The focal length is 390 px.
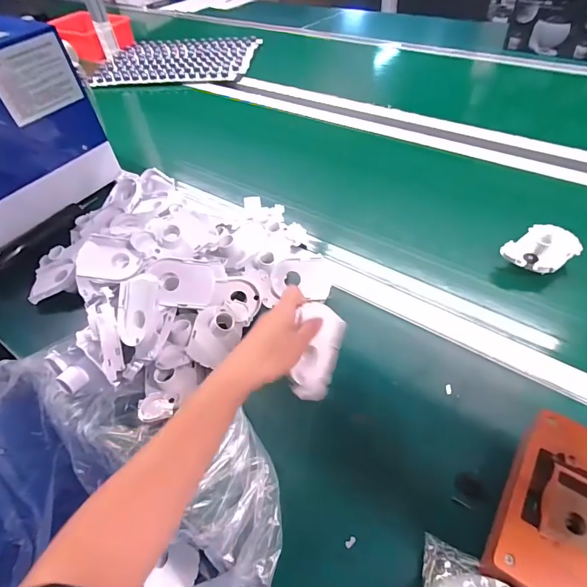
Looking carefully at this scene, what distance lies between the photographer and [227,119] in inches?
43.38

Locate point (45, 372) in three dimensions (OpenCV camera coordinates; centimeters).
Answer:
(-31.5, 10.0, 49.8)

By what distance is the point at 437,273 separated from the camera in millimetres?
610

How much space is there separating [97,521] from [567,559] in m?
0.355

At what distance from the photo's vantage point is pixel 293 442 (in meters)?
0.426

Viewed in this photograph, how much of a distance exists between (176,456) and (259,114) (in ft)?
3.229

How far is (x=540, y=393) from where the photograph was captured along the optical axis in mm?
440

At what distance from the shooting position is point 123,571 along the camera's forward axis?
0.940ft

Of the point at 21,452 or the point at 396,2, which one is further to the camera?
the point at 396,2

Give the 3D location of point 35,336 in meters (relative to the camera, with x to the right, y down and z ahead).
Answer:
(-0.383, 0.064, 0.582)

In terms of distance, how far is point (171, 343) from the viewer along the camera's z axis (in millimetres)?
494

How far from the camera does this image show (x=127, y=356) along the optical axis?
498 millimetres

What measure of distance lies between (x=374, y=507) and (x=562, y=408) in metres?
0.232

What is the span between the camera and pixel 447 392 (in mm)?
462

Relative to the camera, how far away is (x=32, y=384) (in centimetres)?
50.0

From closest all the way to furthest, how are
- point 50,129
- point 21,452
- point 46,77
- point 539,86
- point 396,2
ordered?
1. point 21,452
2. point 46,77
3. point 50,129
4. point 539,86
5. point 396,2

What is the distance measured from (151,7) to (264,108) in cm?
97.1

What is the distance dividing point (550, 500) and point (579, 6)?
3.860 feet

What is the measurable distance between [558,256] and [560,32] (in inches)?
32.56

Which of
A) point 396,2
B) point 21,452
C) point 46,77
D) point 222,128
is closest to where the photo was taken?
point 21,452

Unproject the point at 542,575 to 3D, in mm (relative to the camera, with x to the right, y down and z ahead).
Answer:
(184, 209, 290)

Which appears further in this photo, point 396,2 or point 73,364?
point 396,2

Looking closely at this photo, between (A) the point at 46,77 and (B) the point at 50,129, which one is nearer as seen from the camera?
(A) the point at 46,77
